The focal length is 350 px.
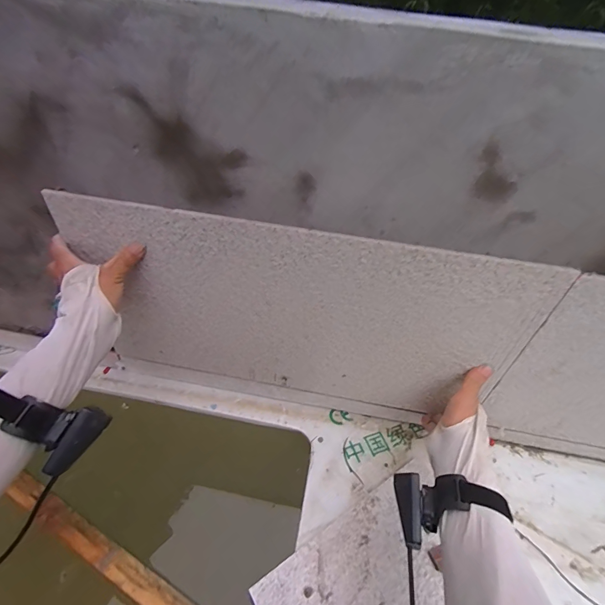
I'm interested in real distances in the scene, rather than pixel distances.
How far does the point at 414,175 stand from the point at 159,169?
288mm

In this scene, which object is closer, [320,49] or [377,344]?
[320,49]

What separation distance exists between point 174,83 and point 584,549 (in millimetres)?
780

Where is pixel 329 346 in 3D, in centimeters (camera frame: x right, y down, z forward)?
(3.8, 6.3, 49.5)

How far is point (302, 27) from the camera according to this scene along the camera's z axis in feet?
0.96

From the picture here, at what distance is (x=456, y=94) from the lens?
30.4cm

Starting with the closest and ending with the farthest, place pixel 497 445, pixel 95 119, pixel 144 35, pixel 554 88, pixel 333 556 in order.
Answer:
pixel 554 88 → pixel 144 35 → pixel 95 119 → pixel 333 556 → pixel 497 445

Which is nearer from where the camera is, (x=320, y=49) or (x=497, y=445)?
(x=320, y=49)

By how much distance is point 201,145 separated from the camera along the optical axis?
37.6 cm

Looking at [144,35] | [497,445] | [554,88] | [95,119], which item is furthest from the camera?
[497,445]

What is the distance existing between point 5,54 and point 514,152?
1.821ft

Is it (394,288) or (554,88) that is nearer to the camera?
(554,88)

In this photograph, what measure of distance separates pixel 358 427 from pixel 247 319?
284 millimetres

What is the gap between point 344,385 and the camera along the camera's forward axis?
54.9 centimetres

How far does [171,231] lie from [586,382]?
580mm

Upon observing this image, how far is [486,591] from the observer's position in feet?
0.91

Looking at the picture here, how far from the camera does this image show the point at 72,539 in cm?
45.9

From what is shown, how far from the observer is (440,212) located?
14.86 inches

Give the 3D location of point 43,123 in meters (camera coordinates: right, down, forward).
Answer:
(-0.305, -0.211, 0.411)

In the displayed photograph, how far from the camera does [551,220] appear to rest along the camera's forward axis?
1.177ft

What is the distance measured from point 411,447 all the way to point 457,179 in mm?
431

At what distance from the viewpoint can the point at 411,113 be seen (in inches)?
12.58

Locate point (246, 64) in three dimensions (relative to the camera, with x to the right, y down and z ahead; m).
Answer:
(-0.052, -0.219, 0.321)
